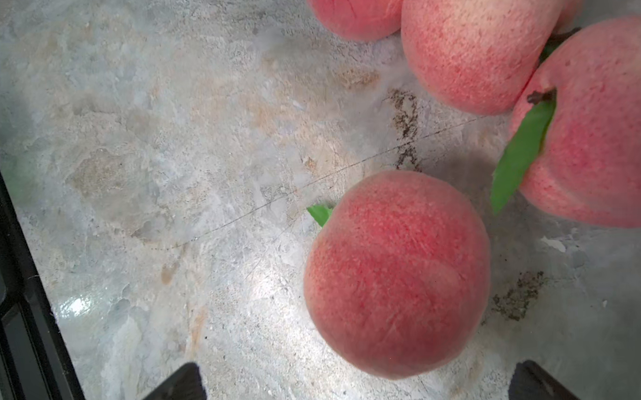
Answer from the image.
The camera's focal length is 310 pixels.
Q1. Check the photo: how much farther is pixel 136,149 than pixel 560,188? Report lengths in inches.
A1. 5.8 inches

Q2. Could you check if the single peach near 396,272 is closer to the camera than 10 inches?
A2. yes

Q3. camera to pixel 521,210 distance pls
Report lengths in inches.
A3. 5.9 inches

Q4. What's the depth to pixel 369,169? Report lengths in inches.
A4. 7.2 inches

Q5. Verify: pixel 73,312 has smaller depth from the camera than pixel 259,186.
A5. no

